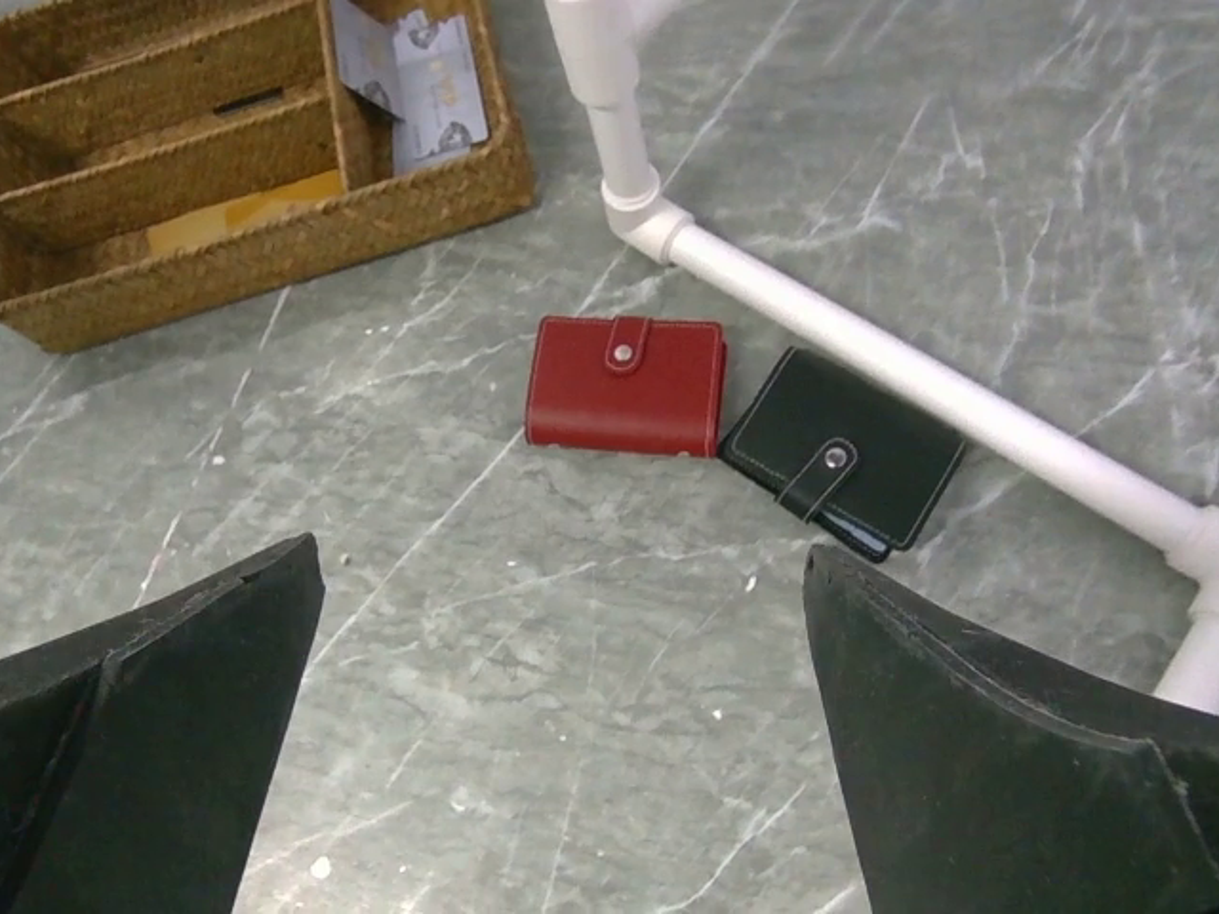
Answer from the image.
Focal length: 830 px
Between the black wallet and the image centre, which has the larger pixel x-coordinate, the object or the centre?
The object
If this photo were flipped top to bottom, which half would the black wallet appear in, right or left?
Right
